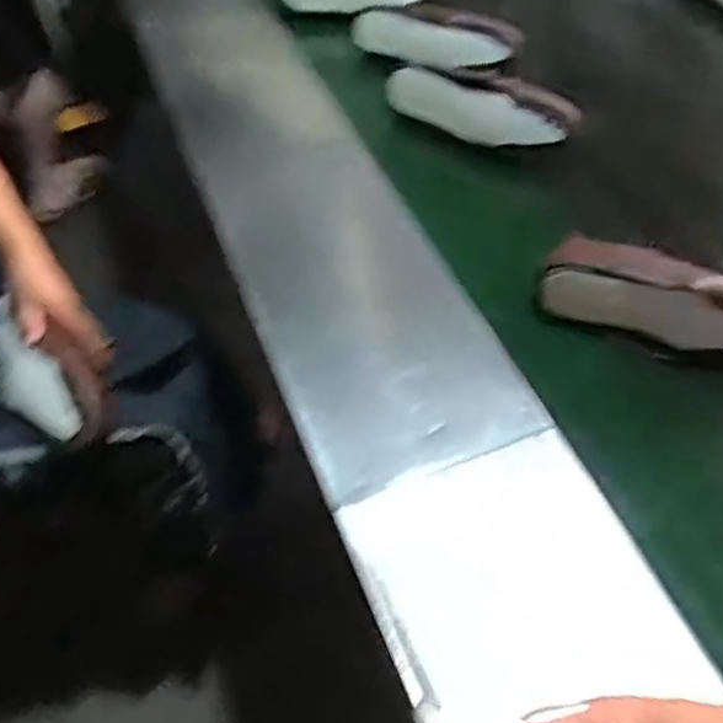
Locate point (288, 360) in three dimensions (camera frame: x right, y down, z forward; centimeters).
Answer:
(-7.5, -0.2, 85.9)

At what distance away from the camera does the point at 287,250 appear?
0.981 metres

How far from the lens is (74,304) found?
1056 millimetres

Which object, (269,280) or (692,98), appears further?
(692,98)

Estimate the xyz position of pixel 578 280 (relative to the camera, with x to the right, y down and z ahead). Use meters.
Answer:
(0.230, -0.085, 0.849)

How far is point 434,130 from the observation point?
1.149m

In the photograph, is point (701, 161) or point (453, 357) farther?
point (701, 161)

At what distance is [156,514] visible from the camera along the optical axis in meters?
1.073

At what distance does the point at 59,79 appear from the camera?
209.3cm

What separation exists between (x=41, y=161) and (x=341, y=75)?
1241mm

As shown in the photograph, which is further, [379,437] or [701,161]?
[701,161]

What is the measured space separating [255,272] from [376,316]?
148mm

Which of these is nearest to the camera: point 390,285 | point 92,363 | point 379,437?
point 379,437

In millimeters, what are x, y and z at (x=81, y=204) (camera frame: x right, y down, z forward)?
(-685, -388, 2056)

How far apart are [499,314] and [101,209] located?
1.443 meters

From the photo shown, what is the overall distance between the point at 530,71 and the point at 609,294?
57.4 cm

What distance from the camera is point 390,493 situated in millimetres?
736

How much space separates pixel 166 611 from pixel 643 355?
2.403ft

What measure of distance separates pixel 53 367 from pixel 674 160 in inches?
41.71

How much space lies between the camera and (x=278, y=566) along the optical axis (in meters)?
1.117

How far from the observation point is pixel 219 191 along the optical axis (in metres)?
1.028

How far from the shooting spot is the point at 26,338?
1016mm

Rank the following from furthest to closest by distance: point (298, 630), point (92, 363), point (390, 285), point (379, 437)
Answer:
point (298, 630) → point (92, 363) → point (390, 285) → point (379, 437)
